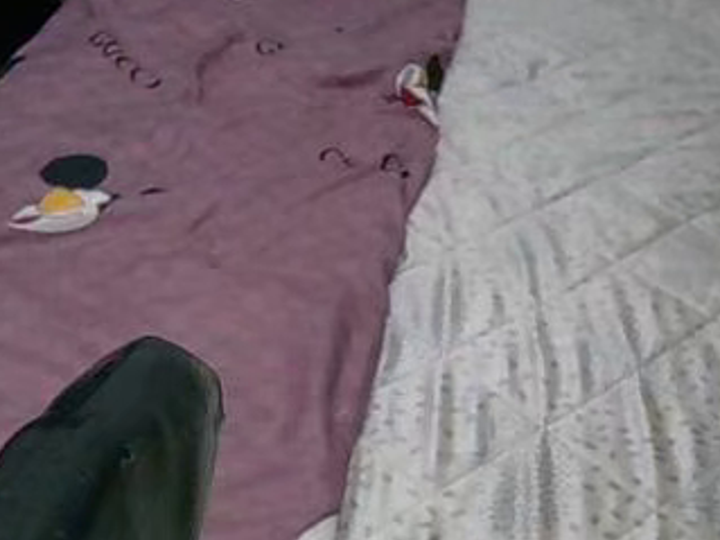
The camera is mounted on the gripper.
camera to point <265, 272> distance pls
71.8 cm or so.
Which is further into the scene, point <323, 32> or point <599, 394>?
The more distant is point <323, 32>.
I'm trying to figure out if point <515, 154> or point <646, 362> is closer to the camera. Which?
Closer: point <646, 362>
Kindly provide the distance between point <323, 32> and point <265, 272>.
That's roughly 40.5 cm.
Please verify whether the lens is less than 170 cm from point <362, 308>. True or false?
true
Tell me the distance between point <515, 154> and point <362, 308>.
29.6 cm
